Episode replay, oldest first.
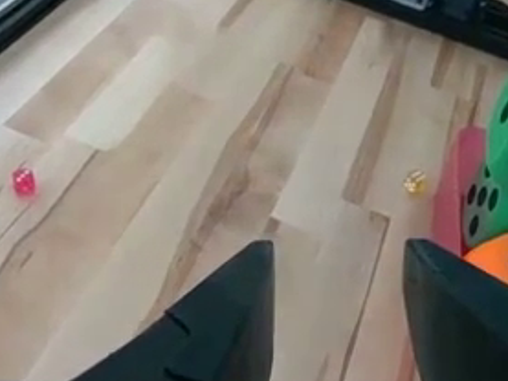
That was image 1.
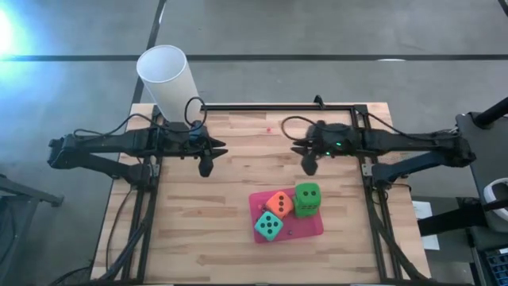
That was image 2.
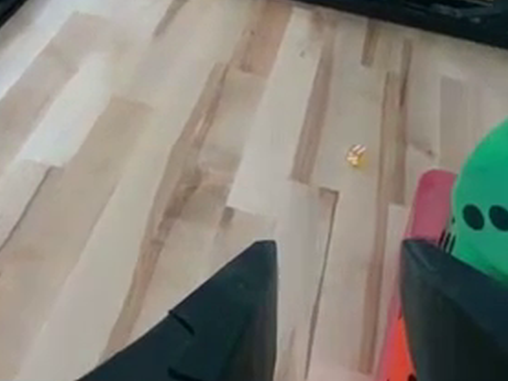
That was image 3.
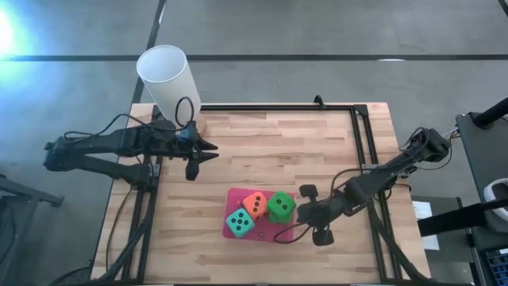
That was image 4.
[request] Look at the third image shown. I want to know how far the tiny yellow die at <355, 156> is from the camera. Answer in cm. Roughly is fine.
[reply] 53
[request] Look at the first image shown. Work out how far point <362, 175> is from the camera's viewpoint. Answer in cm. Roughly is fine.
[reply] 50
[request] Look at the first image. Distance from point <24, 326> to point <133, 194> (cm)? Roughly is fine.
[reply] 12
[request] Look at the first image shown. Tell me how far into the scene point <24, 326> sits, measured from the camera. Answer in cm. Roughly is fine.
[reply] 37
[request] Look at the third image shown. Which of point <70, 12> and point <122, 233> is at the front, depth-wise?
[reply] point <122, 233>
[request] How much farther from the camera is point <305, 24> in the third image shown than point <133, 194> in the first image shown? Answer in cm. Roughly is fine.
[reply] 21
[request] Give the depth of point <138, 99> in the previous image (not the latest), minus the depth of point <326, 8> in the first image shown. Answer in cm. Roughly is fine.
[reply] -9
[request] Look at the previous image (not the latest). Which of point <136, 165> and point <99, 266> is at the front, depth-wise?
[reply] point <99, 266>
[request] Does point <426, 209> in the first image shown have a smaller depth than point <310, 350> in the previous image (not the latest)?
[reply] no
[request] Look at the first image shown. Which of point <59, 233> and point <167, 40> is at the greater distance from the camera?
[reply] point <167, 40>
